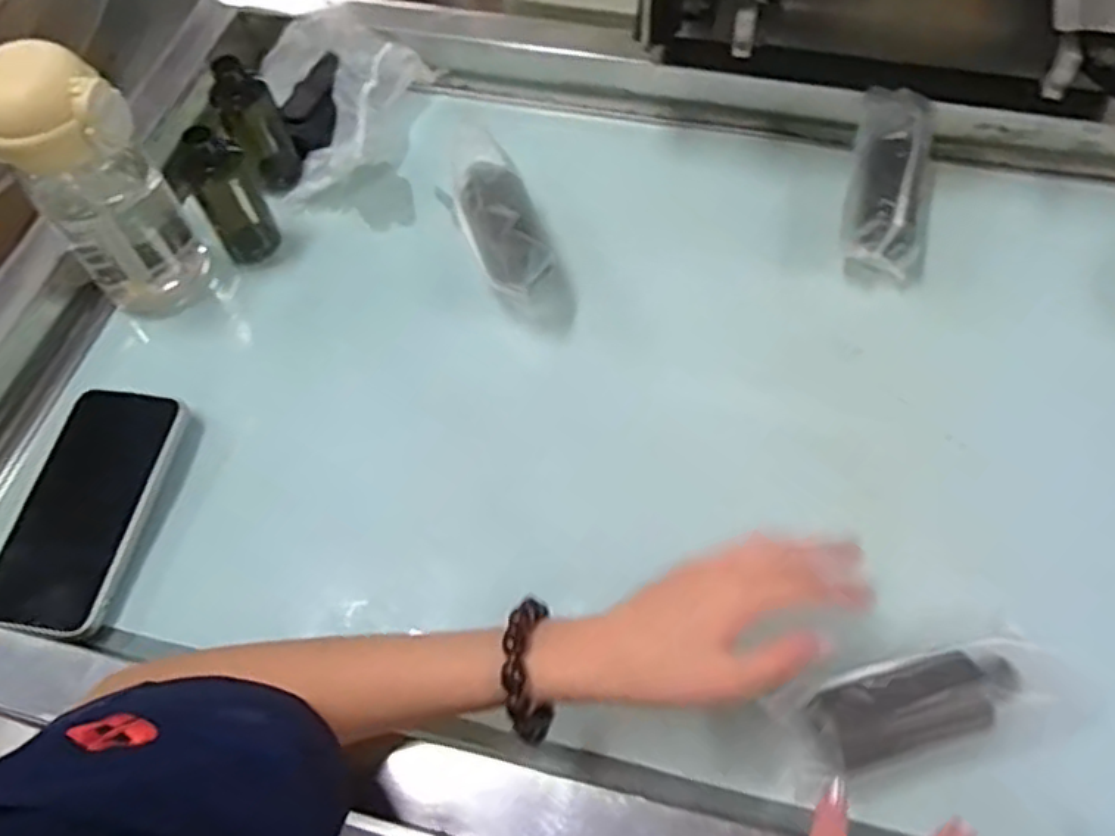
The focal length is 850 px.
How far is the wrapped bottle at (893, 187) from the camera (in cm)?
61.7
